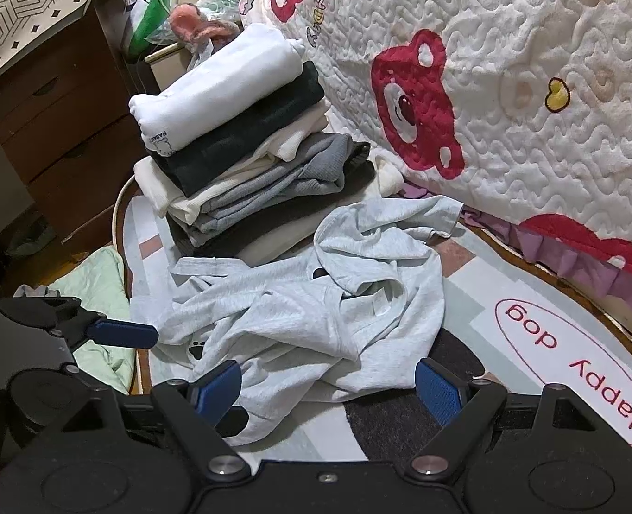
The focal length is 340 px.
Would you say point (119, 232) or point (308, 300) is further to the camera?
point (119, 232)

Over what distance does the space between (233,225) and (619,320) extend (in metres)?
0.557

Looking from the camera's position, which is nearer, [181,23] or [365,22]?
[365,22]

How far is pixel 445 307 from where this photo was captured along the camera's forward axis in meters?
0.412

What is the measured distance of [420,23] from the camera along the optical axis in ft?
1.319

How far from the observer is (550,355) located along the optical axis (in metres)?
0.320

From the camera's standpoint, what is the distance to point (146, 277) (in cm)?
61.4

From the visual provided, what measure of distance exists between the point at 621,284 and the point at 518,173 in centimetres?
19.9

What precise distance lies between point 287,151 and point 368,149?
162 mm

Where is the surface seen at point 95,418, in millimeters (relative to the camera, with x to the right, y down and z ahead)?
(-61, 42, 72)

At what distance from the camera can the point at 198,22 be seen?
74.2 cm

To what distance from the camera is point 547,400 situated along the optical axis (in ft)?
0.230

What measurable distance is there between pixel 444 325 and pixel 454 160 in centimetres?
26.1

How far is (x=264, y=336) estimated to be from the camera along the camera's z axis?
29.0 cm

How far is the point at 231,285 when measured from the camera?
42.2 cm

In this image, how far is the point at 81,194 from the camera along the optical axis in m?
0.702

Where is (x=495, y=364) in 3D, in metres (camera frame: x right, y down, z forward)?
(0.202, 0.117, 0.335)

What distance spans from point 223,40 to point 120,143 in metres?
0.380

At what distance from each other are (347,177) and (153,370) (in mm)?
426

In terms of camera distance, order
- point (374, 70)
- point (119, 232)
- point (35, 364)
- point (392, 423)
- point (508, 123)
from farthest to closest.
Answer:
1. point (119, 232)
2. point (374, 70)
3. point (508, 123)
4. point (392, 423)
5. point (35, 364)

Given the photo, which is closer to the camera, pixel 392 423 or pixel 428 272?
pixel 392 423

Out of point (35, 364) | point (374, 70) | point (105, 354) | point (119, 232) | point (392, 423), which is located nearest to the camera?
point (35, 364)

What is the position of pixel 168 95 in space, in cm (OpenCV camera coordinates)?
(-19.8, -22.0, 39.7)
